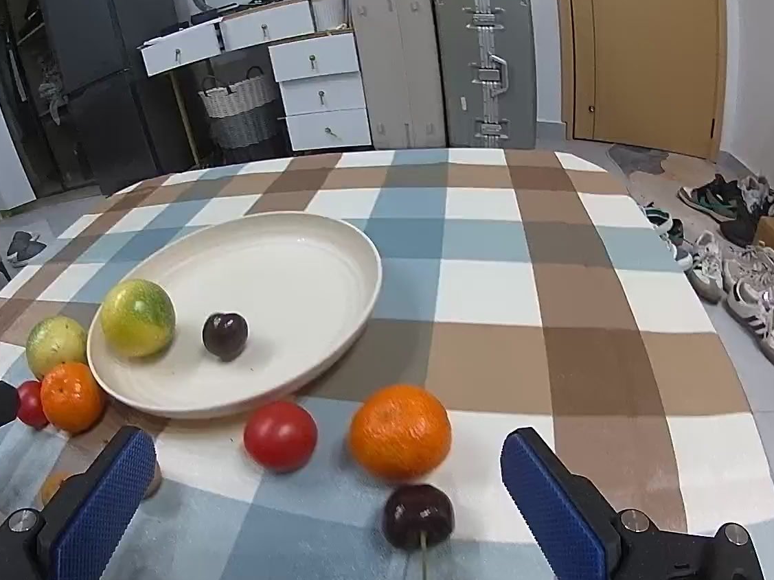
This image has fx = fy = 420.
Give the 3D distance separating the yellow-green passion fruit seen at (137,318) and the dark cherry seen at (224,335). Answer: 5.5 cm
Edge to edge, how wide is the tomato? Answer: 3.1 cm
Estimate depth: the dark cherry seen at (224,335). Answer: 23.2 cm
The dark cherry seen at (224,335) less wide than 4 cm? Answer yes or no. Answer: yes
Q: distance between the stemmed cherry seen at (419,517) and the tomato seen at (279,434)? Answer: 6.6 cm
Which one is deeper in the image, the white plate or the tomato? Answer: the white plate
